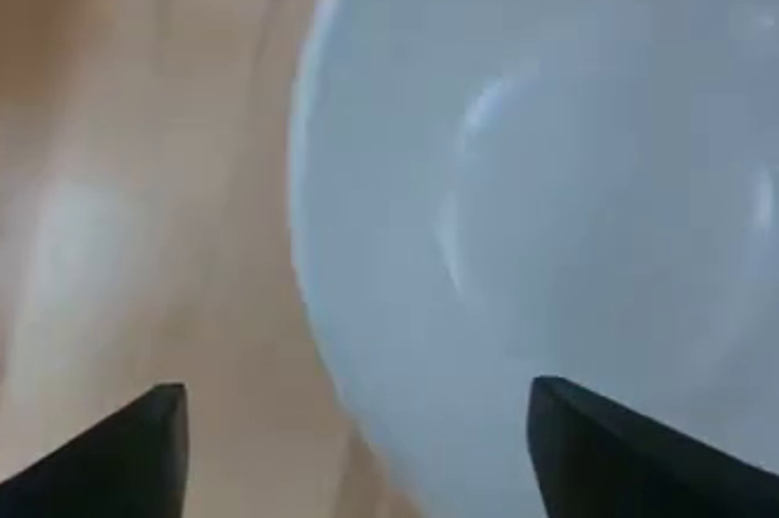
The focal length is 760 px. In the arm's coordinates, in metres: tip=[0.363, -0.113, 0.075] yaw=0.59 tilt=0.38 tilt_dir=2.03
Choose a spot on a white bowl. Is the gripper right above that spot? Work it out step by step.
White bowl: pixel (660, 123)
Going straight down, the gripper lands at: (309, 369)
Gap right in the image ≈ 0.086 m
Gap up in the image ≈ 0.060 m
Image right, in the arm's axes = (cos(yaw), sin(yaw)) = (cos(0.59), sin(0.59)) = (0.831, 0.556)
Image up, in the arm's axes = (-sin(yaw), cos(yaw)) = (-0.556, 0.831)
Move = gap right * image right + gap up * image up = 0.086 * (0.831, 0.556) + 0.060 * (-0.556, 0.831) = (0.038, 0.098) m
Goal = tip + move = (0.363, -0.113) + (0.038, 0.098) = (0.401, -0.015) m
Length of the move = sqrt(0.038^2 + 0.098^2) = 0.105 m
Lined up (within 0.02 m)? 0.105 >= 0.02, so no
